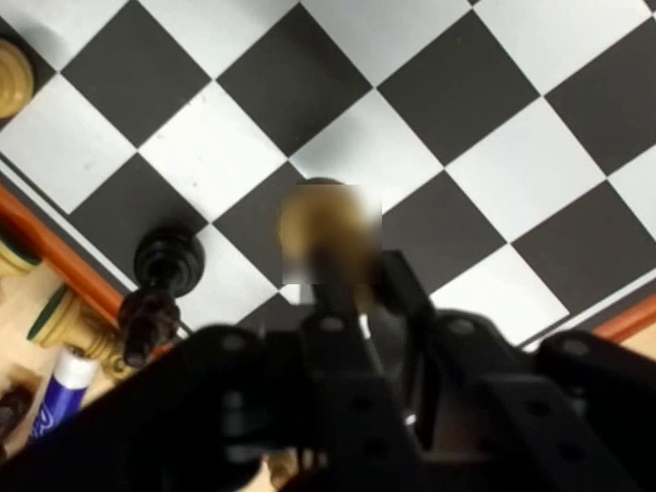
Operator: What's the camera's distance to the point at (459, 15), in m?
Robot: I'd estimate 0.226 m.
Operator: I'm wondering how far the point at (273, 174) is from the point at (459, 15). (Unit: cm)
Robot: roughly 8.2 cm
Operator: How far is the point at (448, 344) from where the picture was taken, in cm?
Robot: The camera is 12.6 cm from the point at (448, 344).
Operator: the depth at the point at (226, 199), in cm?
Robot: 25.2 cm or so.
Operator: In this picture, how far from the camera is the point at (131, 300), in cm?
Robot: That's 21.9 cm.
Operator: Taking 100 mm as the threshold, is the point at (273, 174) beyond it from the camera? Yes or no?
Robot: yes
